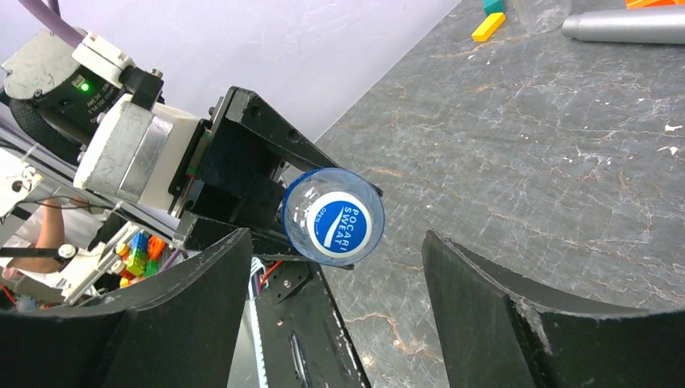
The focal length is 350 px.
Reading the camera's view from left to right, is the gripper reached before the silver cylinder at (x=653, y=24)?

Yes.

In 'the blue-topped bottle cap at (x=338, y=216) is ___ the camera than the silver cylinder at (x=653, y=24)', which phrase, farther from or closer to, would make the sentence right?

Closer to.

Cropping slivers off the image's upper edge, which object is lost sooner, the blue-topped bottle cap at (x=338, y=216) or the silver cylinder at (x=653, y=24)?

The silver cylinder.

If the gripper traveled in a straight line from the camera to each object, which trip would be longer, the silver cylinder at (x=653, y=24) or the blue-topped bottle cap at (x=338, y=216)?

The silver cylinder.

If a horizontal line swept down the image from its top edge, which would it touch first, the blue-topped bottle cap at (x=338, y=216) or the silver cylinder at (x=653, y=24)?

The silver cylinder.

